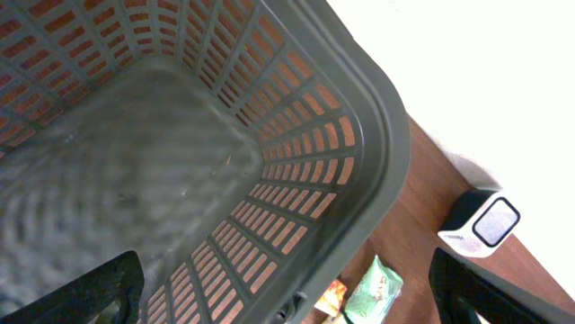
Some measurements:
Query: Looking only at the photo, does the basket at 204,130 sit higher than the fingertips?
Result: Yep
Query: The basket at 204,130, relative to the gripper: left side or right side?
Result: Left
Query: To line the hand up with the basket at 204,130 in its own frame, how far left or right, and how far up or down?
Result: 12.1 centimeters left, then 7.0 centimeters down
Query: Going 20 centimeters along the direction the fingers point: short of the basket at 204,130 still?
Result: Yep
